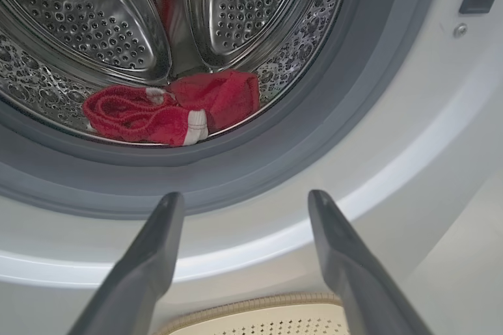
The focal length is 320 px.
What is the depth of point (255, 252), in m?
0.297
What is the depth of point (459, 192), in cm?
29.3
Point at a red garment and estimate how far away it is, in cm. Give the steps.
Pixel: (206, 102)
Edges: (90, 123), (258, 100)
Size in pixels = sqrt((258 - 90)**2 + (123 - 100)**2) = 170 px
Real size ~ 14.5 cm
Distance = focal length * real size / size in pixels = 320 * 14.5 / 170 = 27.3 cm
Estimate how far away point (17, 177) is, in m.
0.207
